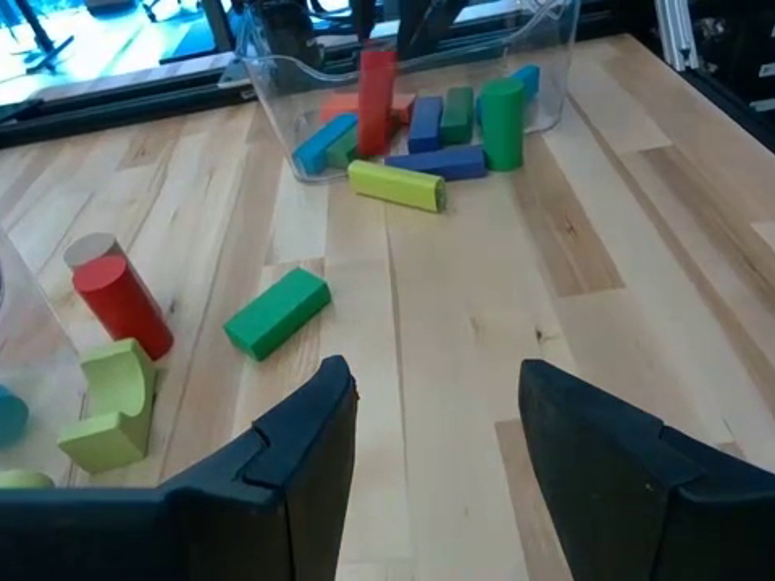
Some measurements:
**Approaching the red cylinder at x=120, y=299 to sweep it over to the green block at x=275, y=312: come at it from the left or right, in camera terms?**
left

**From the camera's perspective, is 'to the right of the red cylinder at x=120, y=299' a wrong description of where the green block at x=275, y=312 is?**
no

